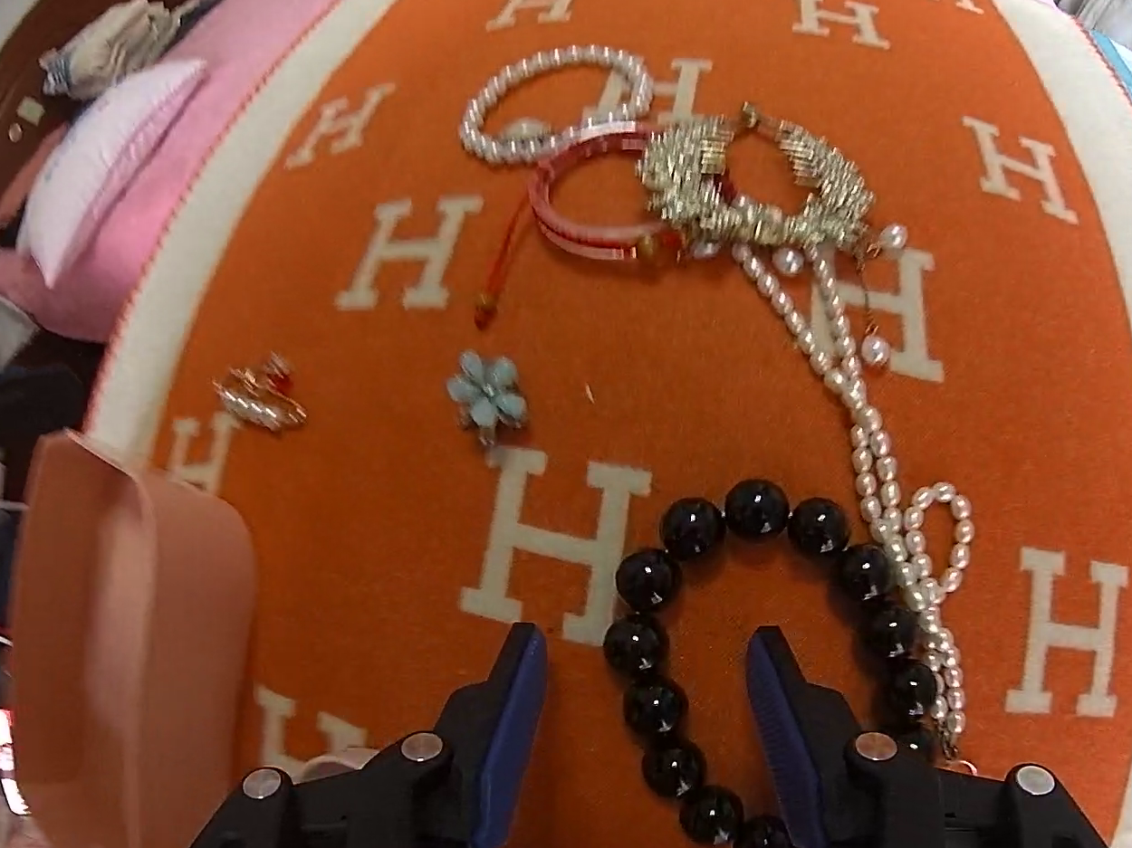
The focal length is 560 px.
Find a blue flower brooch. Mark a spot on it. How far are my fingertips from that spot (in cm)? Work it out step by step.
Where the fingertips would meet: at (636, 655), depth ≈ 12.9 cm
Blue flower brooch: at (487, 398), depth ≈ 15.2 cm
Ahead = object depth - fingertip depth = 15.2 - 12.9 = 2.3 cm
Right of the fingertips ≈ -4.2 cm
Down from the fingertips ≈ -6.6 cm
Straight-line distance = √(ahead² + right² + down²) = √(2.3² + (-4.2)² + (-6.6)²) = 8.2 cm
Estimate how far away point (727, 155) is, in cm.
17.6
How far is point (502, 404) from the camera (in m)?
0.152
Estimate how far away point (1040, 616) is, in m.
0.141
